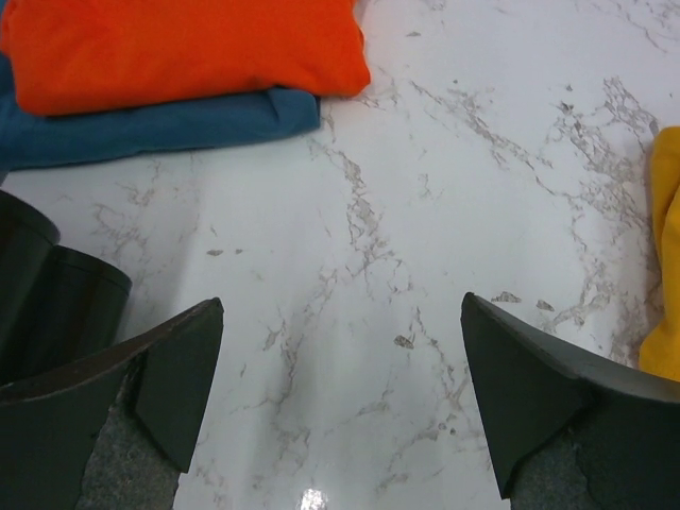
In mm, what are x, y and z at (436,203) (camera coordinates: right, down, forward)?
(56, -33, 260)

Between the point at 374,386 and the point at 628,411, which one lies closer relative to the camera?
the point at 628,411

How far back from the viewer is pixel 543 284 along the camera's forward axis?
0.231 meters

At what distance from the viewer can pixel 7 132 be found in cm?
27.0

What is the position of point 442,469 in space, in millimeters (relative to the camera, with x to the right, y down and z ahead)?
(45, 100, 195)

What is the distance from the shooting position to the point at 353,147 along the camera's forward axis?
28.6 cm

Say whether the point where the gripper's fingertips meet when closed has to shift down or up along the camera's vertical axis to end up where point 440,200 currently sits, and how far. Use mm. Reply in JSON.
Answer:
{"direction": "up", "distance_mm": 54}

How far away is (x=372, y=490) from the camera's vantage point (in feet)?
0.634

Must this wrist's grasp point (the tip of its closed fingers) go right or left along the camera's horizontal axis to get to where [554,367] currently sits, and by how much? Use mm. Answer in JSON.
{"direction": "right", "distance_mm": 45}

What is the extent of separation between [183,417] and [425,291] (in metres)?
0.153

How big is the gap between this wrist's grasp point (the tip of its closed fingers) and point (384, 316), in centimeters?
8.5

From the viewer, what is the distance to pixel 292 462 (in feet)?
0.660

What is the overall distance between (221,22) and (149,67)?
5.4cm

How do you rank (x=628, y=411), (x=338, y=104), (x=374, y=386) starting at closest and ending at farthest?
(x=628, y=411) < (x=374, y=386) < (x=338, y=104)

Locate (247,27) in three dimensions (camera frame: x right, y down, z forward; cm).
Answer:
(-6.3, -14.7, 26.4)

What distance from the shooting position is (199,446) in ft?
0.682

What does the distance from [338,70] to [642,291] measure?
8.98 inches

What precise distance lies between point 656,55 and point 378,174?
0.227 metres

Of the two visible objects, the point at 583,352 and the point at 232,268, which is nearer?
the point at 583,352

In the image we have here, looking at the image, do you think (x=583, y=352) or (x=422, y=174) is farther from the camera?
(x=422, y=174)

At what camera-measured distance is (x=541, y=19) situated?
32.8 centimetres

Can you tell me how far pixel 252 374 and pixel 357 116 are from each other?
189 millimetres

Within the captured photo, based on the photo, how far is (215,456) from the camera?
0.673 ft

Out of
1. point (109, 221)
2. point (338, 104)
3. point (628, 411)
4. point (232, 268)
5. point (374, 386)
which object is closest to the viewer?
point (628, 411)

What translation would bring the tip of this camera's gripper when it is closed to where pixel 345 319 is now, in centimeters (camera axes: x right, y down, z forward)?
(0.2, 1.6, 8.2)

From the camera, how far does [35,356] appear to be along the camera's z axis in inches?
7.03

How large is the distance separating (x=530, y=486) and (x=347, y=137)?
24.0 centimetres
